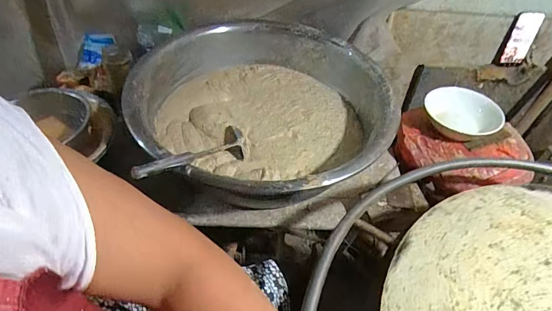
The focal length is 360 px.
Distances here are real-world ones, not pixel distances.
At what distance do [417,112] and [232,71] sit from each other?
52.5cm

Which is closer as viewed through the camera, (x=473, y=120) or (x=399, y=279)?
(x=399, y=279)

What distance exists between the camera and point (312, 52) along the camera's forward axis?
1030mm

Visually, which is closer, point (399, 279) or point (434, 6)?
point (399, 279)

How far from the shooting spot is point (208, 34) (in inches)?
40.59

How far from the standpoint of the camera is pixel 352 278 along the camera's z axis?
3.763ft

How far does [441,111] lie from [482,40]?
32.0 cm

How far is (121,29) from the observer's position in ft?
3.578

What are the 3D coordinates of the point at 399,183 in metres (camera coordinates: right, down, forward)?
(0.223, 0.051, 0.655)

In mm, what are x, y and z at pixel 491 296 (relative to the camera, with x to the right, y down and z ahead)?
(286, 186, 478)

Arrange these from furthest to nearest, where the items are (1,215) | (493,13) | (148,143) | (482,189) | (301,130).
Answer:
(493,13), (301,130), (148,143), (482,189), (1,215)

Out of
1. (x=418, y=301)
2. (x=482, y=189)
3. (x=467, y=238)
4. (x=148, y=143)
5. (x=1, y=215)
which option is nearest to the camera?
(x=1, y=215)

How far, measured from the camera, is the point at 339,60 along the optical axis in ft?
3.308

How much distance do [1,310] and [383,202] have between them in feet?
2.336

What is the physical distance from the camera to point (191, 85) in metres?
0.967

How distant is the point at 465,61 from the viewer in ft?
3.709

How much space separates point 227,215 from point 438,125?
61.7cm

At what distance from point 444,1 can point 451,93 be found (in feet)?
0.856

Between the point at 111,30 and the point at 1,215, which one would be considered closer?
the point at 1,215

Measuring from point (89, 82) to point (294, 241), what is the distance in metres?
0.960

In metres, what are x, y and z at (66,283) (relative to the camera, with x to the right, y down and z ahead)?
(-0.134, 0.082, 0.231)

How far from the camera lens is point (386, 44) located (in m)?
1.002

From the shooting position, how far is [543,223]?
57.4cm
